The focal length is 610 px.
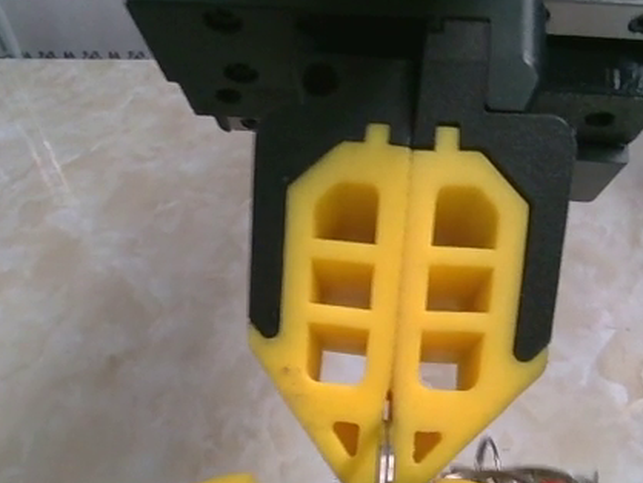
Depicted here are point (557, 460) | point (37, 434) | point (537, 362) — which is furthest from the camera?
point (37, 434)

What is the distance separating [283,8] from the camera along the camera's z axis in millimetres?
102

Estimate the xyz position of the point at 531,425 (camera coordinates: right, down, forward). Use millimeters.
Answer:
(106, 93, 295)

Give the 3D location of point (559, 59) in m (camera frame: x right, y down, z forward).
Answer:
(0.048, -0.037, 0.124)

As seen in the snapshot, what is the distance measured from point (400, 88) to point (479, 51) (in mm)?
14

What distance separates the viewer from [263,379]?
13.10 inches

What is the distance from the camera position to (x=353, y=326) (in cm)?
10.1

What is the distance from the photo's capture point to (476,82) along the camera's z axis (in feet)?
0.323

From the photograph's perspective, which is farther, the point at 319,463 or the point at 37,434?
the point at 37,434

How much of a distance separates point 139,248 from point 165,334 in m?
0.087

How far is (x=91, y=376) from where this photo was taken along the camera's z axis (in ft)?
1.132

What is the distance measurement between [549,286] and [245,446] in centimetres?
23.9

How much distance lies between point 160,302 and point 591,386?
25.8 centimetres

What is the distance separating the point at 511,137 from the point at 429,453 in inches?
2.13

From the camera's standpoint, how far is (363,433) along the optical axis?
0.332 feet

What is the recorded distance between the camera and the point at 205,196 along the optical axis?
0.464m

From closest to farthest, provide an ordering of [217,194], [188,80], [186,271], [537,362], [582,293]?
[537,362]
[188,80]
[582,293]
[186,271]
[217,194]

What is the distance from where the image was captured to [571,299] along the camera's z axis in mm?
355

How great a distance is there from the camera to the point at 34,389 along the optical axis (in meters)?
0.341

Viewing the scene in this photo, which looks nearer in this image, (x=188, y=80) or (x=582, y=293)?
(x=188, y=80)

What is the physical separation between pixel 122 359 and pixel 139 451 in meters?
0.065

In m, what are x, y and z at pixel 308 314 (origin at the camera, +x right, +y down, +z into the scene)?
(-0.002, 0.012, 0.102)

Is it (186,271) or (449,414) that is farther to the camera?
(186,271)
